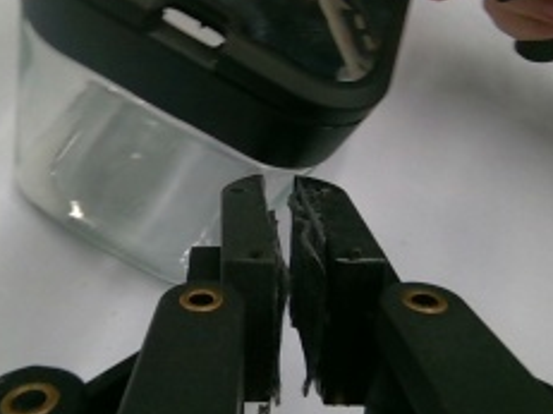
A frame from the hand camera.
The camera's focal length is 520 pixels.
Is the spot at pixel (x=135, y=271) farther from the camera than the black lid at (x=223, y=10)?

Yes.

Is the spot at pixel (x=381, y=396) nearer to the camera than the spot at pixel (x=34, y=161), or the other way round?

The spot at pixel (x=381, y=396).

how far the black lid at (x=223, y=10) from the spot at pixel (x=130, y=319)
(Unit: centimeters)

About 9.0 cm.

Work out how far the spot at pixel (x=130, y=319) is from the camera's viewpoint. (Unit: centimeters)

About 14.2 cm.

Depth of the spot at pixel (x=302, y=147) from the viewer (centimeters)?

About 9.8 cm.

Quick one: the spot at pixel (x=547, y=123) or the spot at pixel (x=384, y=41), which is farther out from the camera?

The spot at pixel (x=547, y=123).

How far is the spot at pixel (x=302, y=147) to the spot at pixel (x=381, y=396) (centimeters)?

About 4.6 cm.

